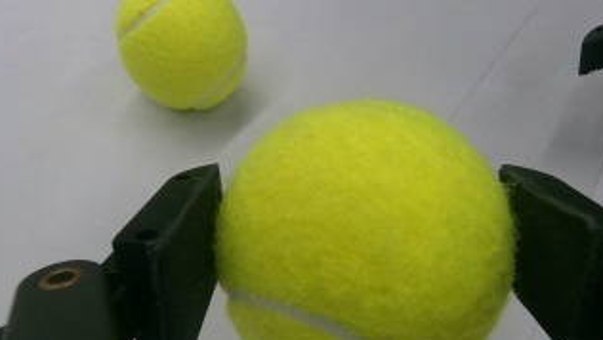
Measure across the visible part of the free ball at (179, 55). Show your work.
Real span ≈ 6.1 cm
Edges: (121, 55), (247, 55)
Span in the image = 247 - 121 = 126 px
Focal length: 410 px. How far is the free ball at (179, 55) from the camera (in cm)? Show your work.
Distance = focal length × real span / span in the image = 410 × 6.1 / 126 = 19.8 cm
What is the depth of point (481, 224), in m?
0.086
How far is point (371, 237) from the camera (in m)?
0.080
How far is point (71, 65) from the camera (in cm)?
24.8
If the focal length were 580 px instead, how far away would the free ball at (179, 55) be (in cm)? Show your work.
Distance = focal length × real span / span in the image = 580 × 6.1 / 126 = 28.1 cm
